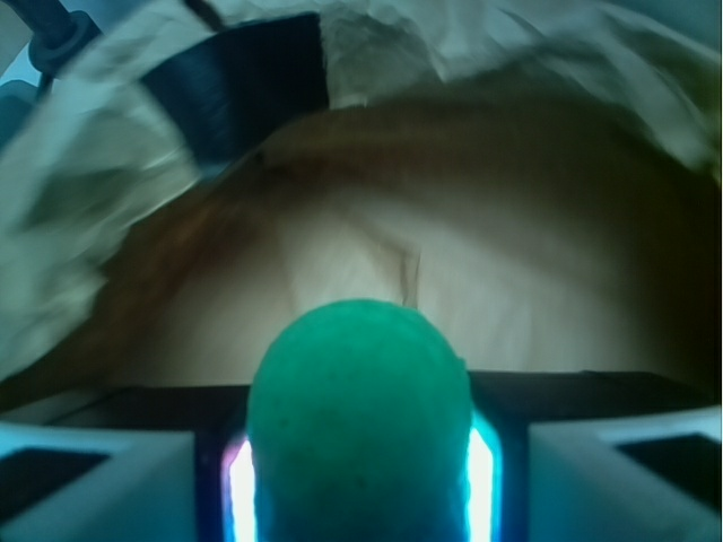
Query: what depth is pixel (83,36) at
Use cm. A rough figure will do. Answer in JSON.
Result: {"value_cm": 20}
